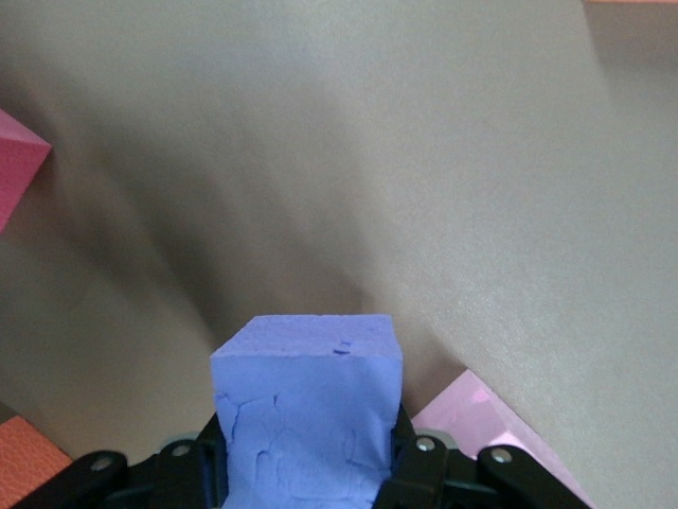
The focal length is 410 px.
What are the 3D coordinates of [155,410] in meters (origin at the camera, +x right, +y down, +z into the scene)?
(-0.100, 0.083, 0.218)

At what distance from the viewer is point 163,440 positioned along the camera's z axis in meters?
0.219

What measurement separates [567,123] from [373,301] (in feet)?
0.403

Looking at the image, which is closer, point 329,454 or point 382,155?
point 329,454

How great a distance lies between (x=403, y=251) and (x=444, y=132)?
0.060m

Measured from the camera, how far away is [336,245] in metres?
0.202

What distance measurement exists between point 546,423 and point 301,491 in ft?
0.464

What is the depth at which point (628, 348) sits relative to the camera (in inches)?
7.74

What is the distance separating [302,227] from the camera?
0.662 feet

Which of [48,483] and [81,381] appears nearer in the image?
[48,483]

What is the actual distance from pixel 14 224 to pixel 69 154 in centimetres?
4.8

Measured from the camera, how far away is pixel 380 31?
190 millimetres

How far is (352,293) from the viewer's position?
203 mm

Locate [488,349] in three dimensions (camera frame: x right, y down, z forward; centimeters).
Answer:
(7.3, 4.6, 20.2)

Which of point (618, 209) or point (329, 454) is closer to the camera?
point (329, 454)

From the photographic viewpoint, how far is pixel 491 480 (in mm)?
102

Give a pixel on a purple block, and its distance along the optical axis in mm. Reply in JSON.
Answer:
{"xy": [308, 419], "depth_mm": 121}

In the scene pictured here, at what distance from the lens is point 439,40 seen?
7.41 inches
